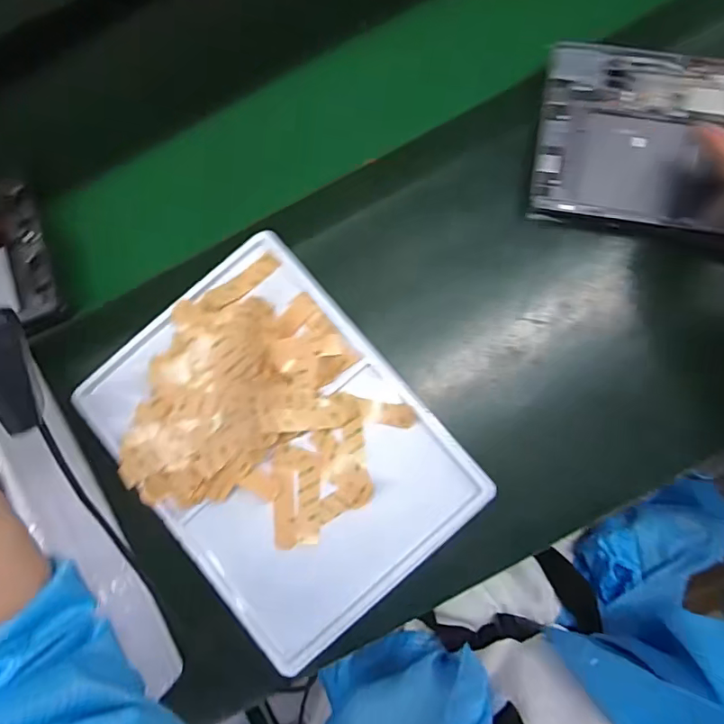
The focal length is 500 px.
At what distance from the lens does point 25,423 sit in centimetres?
28.8

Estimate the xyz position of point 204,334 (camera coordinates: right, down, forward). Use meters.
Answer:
(-0.144, -0.025, 0.460)

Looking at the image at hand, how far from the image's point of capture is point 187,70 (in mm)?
650

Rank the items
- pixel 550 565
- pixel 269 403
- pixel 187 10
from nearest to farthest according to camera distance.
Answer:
pixel 269 403
pixel 550 565
pixel 187 10

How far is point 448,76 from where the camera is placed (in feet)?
2.203

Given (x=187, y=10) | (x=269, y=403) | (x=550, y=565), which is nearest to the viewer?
(x=269, y=403)

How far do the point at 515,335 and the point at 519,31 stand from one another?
418 mm

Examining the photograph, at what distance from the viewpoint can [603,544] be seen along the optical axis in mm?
467

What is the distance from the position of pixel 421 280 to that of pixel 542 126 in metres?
0.181

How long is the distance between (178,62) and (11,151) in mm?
230

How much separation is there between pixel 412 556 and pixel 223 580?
16.9 centimetres

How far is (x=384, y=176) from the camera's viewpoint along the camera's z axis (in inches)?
19.36

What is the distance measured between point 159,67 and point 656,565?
0.807m

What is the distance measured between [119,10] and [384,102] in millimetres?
340

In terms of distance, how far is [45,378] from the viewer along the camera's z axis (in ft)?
1.563

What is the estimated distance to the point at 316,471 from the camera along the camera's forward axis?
1.493ft

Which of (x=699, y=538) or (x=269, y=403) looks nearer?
(x=269, y=403)

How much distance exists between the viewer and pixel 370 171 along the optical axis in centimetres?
49.0

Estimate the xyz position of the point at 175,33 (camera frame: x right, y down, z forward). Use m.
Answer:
(-0.234, -0.411, 0.627)

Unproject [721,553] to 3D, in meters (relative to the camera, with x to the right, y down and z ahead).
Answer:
(0.365, 0.194, 0.508)

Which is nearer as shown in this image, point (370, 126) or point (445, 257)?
point (445, 257)

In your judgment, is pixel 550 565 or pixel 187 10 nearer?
pixel 550 565

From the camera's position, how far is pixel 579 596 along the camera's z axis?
45.3 cm
